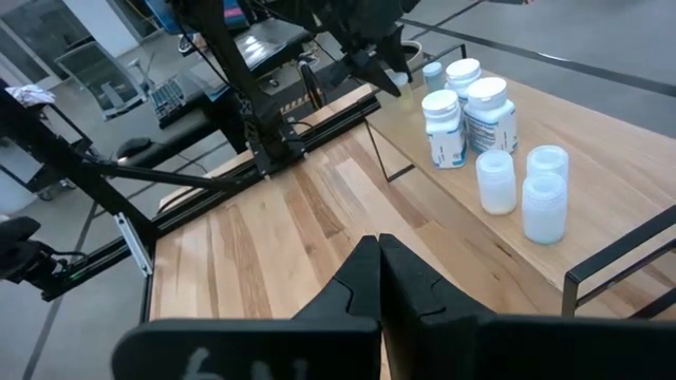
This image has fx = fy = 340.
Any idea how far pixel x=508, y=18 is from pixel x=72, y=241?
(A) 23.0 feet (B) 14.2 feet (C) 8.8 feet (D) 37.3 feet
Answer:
B
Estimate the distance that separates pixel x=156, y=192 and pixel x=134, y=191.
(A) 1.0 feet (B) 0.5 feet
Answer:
A
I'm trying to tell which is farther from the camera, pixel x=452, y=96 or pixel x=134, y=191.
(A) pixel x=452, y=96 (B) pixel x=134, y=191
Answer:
B
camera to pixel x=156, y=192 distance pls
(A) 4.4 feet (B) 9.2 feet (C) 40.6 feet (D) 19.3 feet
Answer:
B
